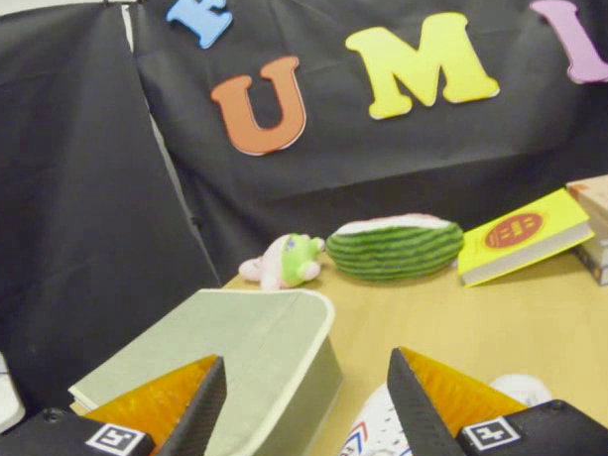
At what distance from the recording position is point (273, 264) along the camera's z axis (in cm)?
77.4

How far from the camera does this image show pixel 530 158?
69.8 cm

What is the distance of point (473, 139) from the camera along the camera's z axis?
75.4cm

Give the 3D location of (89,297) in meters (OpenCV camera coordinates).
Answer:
(-0.717, 0.263, 0.896)

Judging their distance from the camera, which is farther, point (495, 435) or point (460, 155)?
point (460, 155)

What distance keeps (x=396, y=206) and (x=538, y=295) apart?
0.53 m

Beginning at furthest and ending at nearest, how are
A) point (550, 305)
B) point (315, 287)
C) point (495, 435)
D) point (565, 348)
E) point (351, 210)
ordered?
1. point (351, 210)
2. point (315, 287)
3. point (550, 305)
4. point (565, 348)
5. point (495, 435)

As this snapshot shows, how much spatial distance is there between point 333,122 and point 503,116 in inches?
19.09

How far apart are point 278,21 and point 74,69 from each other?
2.538 feet

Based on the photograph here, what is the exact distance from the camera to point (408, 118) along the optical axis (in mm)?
814

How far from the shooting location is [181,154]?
1.14 metres

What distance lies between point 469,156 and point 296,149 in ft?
1.69

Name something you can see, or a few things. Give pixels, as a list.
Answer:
- box (250, 363)
- desk (578, 333)

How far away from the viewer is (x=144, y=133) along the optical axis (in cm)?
109.6

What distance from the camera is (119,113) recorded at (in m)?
1.01

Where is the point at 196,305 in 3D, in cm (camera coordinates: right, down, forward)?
(-15.1, 12.5, 42.9)

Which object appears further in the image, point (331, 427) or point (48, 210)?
point (48, 210)

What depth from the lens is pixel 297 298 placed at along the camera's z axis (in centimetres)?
38.5
